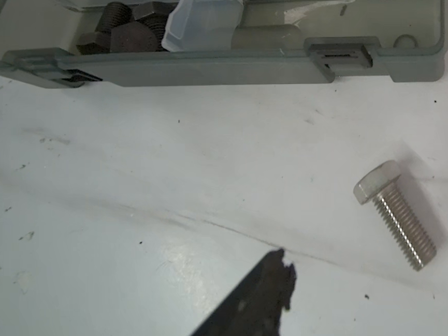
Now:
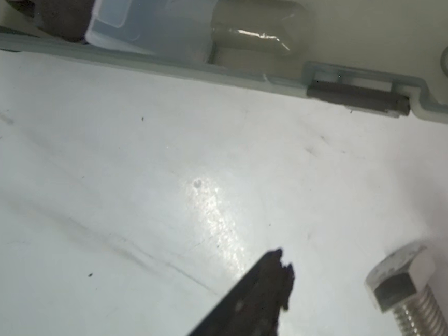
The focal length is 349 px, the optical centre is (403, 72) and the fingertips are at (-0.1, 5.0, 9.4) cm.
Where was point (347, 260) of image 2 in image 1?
[339, 189]
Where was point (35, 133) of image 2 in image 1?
[90, 147]
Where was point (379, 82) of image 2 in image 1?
[351, 41]
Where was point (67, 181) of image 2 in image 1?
[118, 177]
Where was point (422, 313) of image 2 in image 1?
[392, 200]
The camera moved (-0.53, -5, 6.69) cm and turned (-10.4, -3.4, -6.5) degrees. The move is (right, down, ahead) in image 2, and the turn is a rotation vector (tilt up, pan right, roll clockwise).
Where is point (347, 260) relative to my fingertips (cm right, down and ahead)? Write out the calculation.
Match in image 1: (339, 189)
Lens distortion: small
With the camera's turn undone = (339, 189) rotated by (10.4, 3.4, 6.5) degrees = (354, 115)
Disparity in y = 115 - 260 = -145 px
Pixels from centre = 115 - 72 = 43 px
Depth = (focal length * move down - pixels from centre * move ahead) / disparity = (349 * (-5) - 43 * 6.69) / (-145) = (-1745 - 287.67) / (-145) = -2032.67 / (-145) = 14.0 cm
Right of the camera ≈ -2.3 cm
Down from the camera ≈ 7.1 cm
Offset = (right, down, depth) - fingertips = (-2.3, 7.1, 14.0) - (-0.1, 5.0, 9.4) = (-2.2, 2.1, 4.6) cm
Would the fingertips close on that exact spot? no
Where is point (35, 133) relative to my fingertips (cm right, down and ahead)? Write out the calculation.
Match in image 1: (90, 147)
Lens distortion: small
With the camera's turn undone = (90, 147) rotated by (10.4, 3.4, 6.5) degrees = (127, 48)
Disparity in x = 127 - 35 = 92 px
Pixels from centre = 127 - 403 = -276 px
Depth = (focal length * move right - pixels from centre * move ahead) / disparity = (349 * (-0.53) - (-276) * 6.69) / 92 = (-184.97 - (-1846.44)) / 92 = 1661.47 / 92 = 18.1 cm
Right of the camera = (x - centre x) * depth / focal length = (35 - 403) * 18.1 / 349 = -19.1 cm
Down from the camera = (y - centre y) * depth / focal length = (133 - 72) * 18.1 / 349 = 3.2 cm
Offset = (right, down, depth) - fingertips = (-19.1, 3.2, 18.1) - (-0.1, 5.0, 9.4) = (-19.0, -1.8, 8.7) cm
Would the fingertips close on that exact spot? no
